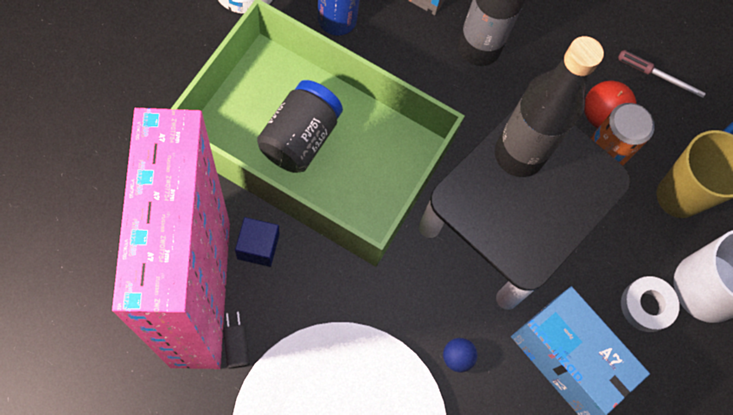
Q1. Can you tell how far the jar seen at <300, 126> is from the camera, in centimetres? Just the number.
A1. 97.5

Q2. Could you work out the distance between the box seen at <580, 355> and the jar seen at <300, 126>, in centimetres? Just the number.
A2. 41.5

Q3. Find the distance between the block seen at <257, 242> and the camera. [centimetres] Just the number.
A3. 95.6

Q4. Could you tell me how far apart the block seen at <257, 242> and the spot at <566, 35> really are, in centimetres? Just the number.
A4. 52.2

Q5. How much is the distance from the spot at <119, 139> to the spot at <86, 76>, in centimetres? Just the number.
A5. 10.1

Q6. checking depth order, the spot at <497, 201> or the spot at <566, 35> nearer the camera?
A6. spot at <497, 201>

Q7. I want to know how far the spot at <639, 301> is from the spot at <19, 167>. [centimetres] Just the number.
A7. 77.5

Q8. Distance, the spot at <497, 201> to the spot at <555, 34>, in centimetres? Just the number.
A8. 33.2

